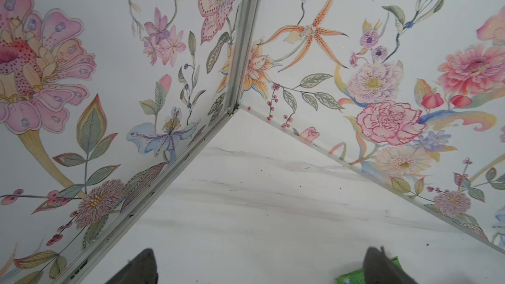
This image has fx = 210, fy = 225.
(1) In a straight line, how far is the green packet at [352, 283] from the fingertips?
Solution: It measures 40.9cm.
